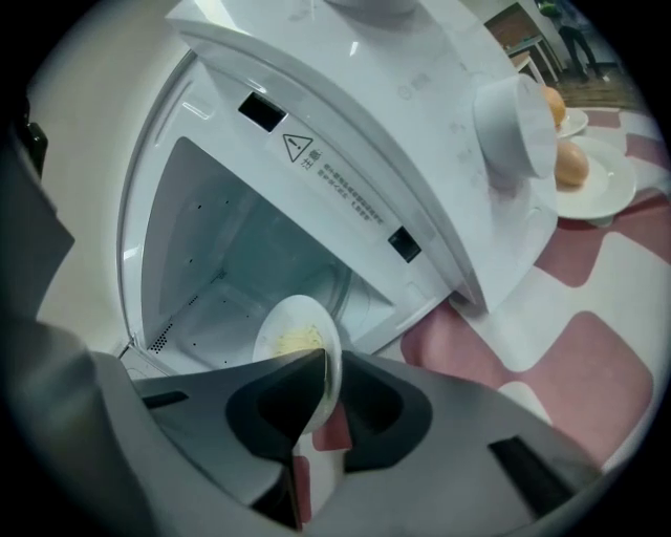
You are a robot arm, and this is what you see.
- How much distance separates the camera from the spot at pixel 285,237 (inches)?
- The spot at pixel 285,237 is at a depth of 13.1 inches.
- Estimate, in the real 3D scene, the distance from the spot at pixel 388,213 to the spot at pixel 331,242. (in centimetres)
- Between the spot at pixel 388,213 and the spot at pixel 331,242, the distance is 3.3 centimetres.
